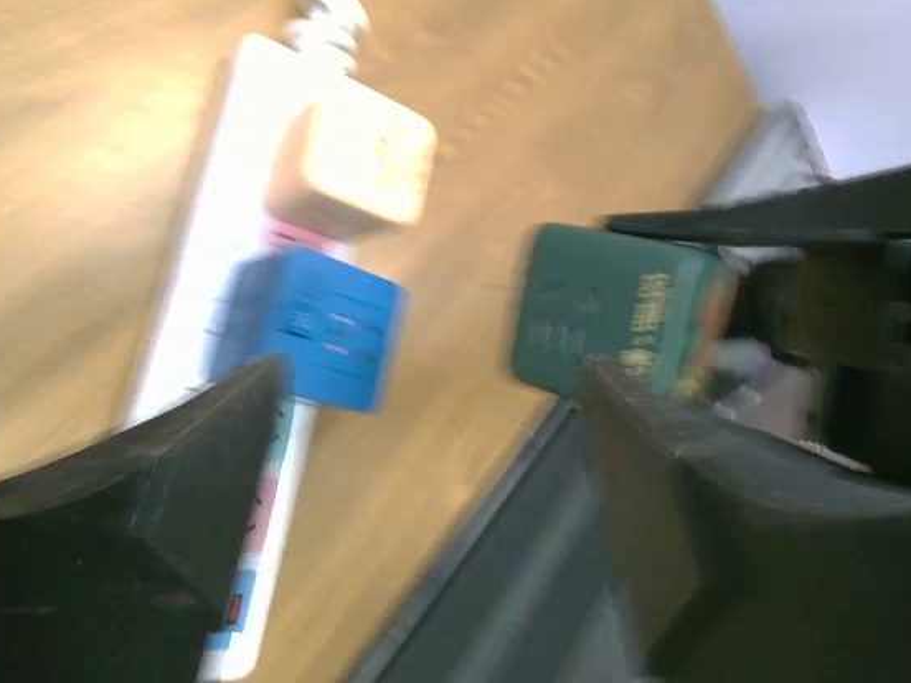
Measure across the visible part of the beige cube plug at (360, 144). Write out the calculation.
Physical size ≈ 7.5 cm
Edges: (330, 237), (378, 93)
Size in the image = √((378 - 330)² + (237 - 93)²) = 152 px
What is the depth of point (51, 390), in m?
0.280
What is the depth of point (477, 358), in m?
0.426
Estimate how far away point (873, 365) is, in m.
0.197
